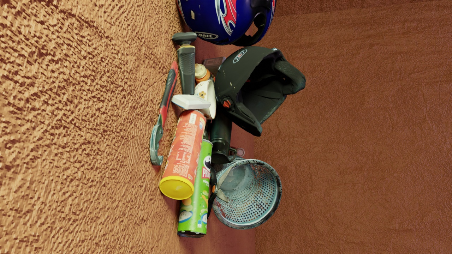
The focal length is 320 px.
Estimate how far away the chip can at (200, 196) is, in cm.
80.6
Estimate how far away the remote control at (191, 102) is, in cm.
79.9
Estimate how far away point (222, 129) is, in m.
0.99
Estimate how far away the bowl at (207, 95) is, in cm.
93.2
